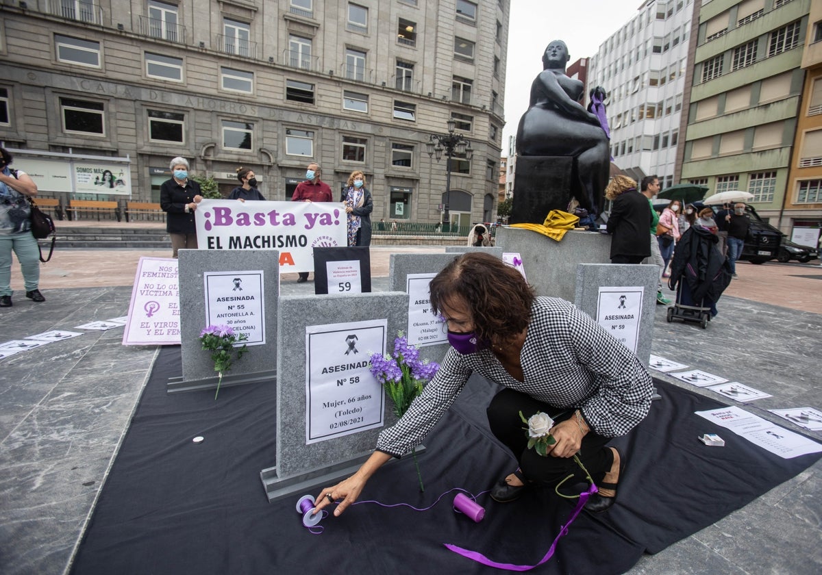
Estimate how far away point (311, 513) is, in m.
1.791
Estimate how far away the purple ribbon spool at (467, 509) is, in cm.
188.0
